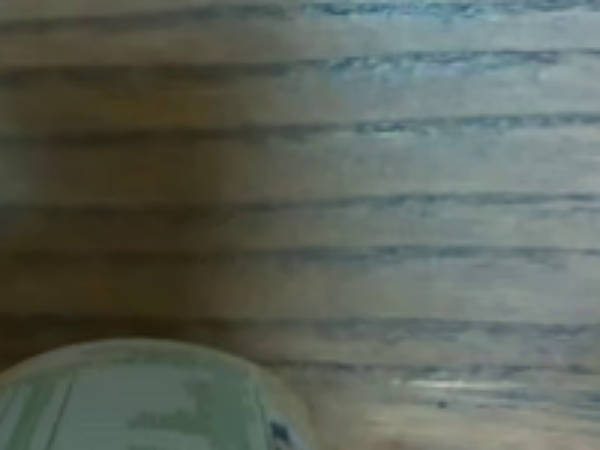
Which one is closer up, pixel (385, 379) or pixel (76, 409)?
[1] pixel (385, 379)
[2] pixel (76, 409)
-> 2
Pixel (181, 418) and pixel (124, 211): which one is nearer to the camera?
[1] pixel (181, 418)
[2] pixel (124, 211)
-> 1
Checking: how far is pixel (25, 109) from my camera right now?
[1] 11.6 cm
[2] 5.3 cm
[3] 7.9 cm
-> 1
